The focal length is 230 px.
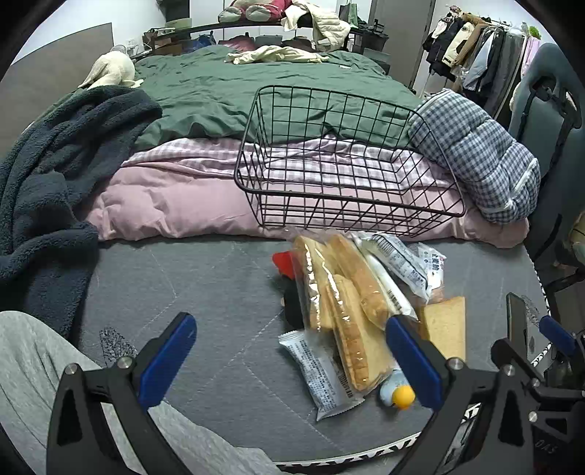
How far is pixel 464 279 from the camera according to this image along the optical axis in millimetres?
298

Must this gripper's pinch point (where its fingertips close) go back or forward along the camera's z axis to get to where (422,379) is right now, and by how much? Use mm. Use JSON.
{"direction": "back", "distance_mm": 68}

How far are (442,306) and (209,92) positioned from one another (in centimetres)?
61.0

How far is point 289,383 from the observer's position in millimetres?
220

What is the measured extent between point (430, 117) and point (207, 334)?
490mm

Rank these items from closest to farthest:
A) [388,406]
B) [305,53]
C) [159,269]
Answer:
[388,406], [159,269], [305,53]

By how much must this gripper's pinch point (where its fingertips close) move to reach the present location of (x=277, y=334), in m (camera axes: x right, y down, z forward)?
(-0.015, 0.069, 0.119)

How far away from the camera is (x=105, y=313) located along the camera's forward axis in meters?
0.235

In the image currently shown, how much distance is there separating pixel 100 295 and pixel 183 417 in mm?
219

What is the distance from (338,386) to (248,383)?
0.329 feet

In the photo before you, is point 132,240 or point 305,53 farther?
point 305,53

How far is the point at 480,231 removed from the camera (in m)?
0.322

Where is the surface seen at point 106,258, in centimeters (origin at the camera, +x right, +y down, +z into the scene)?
(-30.6, 2.0, 28.0)

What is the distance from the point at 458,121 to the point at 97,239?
65.9 centimetres

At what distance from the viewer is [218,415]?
0.625 feet

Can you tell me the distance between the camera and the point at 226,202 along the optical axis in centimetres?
31.0

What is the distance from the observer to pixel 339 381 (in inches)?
8.03

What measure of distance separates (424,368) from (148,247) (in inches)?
14.02

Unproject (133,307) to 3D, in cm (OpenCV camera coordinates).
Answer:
(-21.6, 8.5, 24.7)

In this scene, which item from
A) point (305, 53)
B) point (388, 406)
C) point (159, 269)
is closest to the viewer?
point (388, 406)

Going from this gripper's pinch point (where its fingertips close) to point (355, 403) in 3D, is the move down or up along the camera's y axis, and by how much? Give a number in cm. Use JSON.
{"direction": "down", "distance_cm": 13.7}

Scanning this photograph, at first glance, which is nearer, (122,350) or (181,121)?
(122,350)

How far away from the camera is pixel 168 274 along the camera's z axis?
0.276 m

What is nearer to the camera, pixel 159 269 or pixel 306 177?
pixel 159 269

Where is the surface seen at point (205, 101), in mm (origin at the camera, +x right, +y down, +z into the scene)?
(-183, -314, 386)

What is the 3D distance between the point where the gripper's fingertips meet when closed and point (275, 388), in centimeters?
15.2

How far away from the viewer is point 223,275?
28.2 cm
